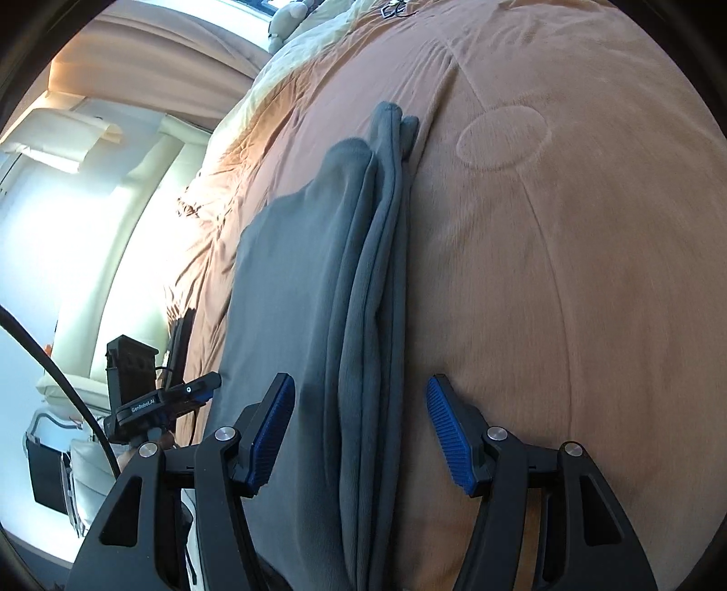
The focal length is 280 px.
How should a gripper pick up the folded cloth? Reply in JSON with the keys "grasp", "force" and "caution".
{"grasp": "pinch the layered folds together", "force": "gentle but firm", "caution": "avoid catching the sheet underneath and lift slowly so the folds stay together"}

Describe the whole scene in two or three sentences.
A folded grey cloth lies on a wide, wrinkled peach-brown sheet, with black gripper fingers with blue pads reaching in from the bottom of the view. Another black robotic device is at the left. The background is bright, with pale furniture and part of a light-coloured soft toy near the top.

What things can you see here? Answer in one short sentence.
I can see a folded grey cloth, a peach-brown sheet, black gripper fingers with blue pads, another black device and part of a soft toy.

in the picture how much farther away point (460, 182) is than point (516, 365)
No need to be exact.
4 centimetres

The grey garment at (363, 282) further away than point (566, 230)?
yes

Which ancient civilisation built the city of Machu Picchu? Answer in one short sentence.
The Inca built Machu Picchu.

